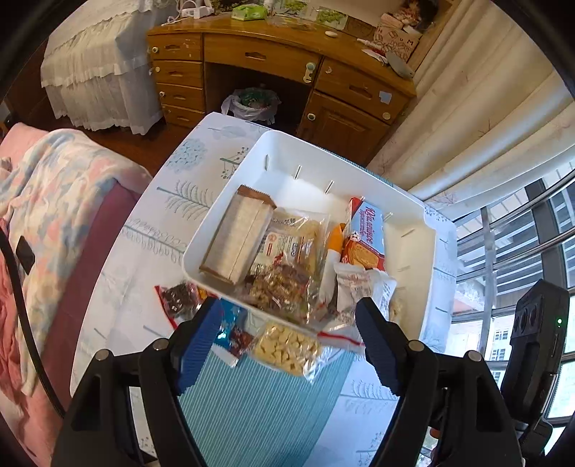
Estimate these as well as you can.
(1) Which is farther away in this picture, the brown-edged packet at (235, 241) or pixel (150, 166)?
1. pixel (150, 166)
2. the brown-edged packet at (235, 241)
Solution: 1. pixel (150, 166)
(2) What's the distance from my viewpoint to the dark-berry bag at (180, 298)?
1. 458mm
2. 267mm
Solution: 2. 267mm
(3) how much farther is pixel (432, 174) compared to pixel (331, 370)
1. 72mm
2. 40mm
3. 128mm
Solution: 1. 72mm
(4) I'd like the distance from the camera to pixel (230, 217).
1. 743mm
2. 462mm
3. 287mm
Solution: 3. 287mm
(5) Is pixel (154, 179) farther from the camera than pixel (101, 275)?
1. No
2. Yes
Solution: 2. Yes
